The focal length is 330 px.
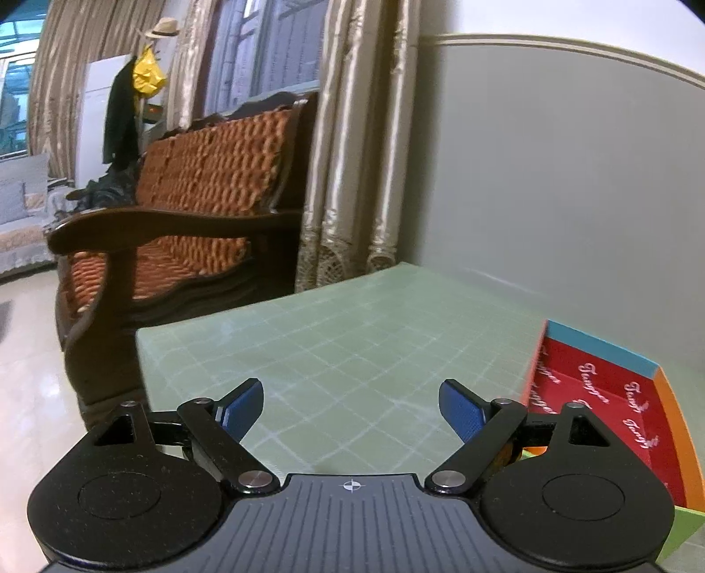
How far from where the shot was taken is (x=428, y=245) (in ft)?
2.345

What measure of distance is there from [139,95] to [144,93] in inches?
1.72

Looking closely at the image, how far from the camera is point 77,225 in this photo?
394 mm

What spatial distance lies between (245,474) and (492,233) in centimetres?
65.1

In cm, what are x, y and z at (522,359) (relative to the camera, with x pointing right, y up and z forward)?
(20.4, -6.6, 35.1)

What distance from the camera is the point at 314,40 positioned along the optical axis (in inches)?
42.81

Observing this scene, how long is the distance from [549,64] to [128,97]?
7.479ft

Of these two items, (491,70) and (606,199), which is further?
(491,70)

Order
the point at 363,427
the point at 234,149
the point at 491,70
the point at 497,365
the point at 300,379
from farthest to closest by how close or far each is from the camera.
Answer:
1. the point at 234,149
2. the point at 491,70
3. the point at 497,365
4. the point at 300,379
5. the point at 363,427

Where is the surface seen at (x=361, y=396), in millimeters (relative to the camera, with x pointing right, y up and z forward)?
(8, -77, 269)

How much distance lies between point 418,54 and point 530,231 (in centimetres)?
48.7

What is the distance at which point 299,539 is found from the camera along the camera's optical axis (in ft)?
0.146

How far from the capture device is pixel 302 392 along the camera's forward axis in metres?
0.264

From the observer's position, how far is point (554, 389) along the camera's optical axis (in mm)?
296

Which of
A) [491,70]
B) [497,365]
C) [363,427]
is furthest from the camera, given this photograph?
[491,70]

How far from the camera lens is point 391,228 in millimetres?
691

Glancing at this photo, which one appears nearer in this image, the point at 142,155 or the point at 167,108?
the point at 167,108

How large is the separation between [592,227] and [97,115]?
124.80 inches

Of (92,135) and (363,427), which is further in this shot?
(92,135)

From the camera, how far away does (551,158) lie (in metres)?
0.491

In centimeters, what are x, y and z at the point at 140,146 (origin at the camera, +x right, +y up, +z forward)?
(-145.6, 109.2, 174.6)

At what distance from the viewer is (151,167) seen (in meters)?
1.482

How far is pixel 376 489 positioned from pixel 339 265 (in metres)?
0.643
